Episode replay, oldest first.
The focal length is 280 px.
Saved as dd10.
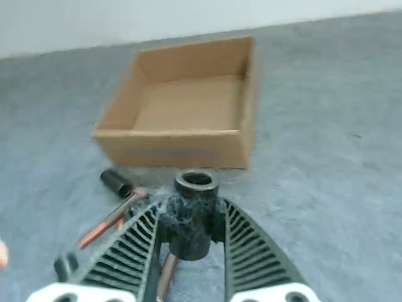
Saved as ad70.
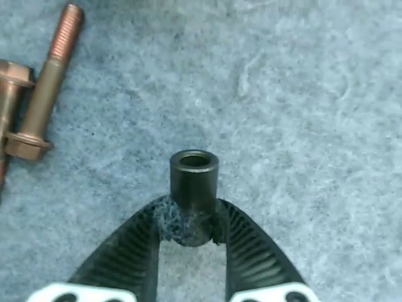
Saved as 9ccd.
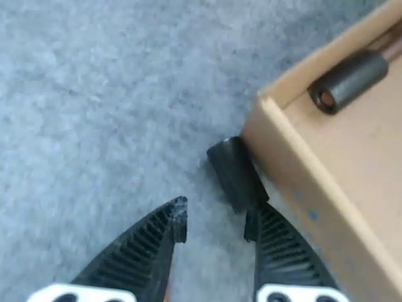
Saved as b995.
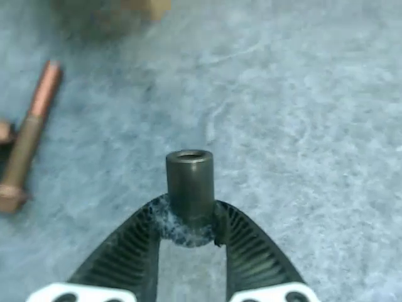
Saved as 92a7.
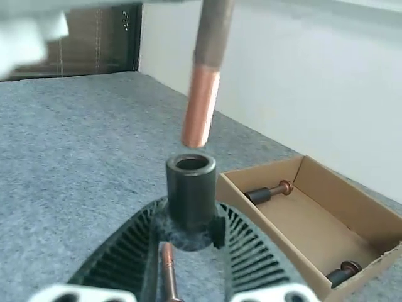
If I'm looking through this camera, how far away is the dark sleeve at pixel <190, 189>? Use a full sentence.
The dark sleeve at pixel <190, 189> sits 9.8 centimetres from the camera.

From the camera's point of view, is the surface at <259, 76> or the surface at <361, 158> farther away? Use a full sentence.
Of the surface at <361, 158> and the surface at <259, 76>, the one farther from the camera is the surface at <259, 76>.

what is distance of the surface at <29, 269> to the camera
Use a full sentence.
The estimated depth of the surface at <29, 269> from the camera is 22.8 centimetres.

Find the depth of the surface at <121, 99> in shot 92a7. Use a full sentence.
The camera is separated from the surface at <121, 99> in shot 92a7 by 58.4 centimetres.

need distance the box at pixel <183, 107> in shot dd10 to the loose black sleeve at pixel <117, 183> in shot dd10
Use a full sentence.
The loose black sleeve at pixel <117, 183> in shot dd10 lies at a distance from the box at pixel <183, 107> in shot dd10 of about 12.7 centimetres.

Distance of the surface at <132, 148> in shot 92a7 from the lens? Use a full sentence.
The estimated depth of the surface at <132, 148> in shot 92a7 from the camera is 42.0 centimetres.

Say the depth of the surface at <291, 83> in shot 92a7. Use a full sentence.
Judging by eye, the surface at <291, 83> in shot 92a7 is 48.8 centimetres from the camera.

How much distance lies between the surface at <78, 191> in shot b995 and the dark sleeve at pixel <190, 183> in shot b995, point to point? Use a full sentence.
The surface at <78, 191> in shot b995 and the dark sleeve at pixel <190, 183> in shot b995 sit about 7.7 centimetres from each other.

